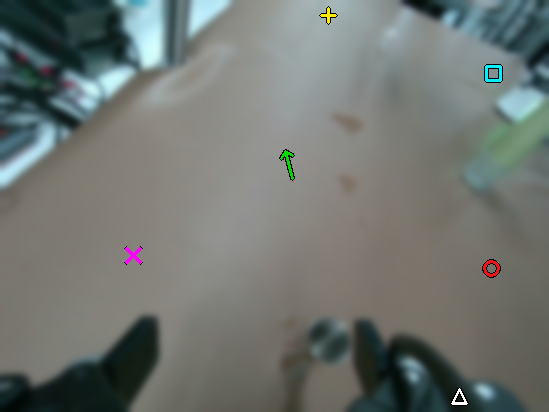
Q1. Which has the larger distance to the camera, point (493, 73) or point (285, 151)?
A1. point (493, 73)

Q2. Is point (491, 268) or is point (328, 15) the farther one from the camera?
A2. point (328, 15)

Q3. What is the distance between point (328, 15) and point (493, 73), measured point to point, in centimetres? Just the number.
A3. 73.1

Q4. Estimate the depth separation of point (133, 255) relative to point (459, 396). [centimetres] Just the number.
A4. 37.0

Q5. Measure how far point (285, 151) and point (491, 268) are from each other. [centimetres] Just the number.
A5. 47.3

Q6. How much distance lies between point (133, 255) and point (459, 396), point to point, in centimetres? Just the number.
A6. 44.9

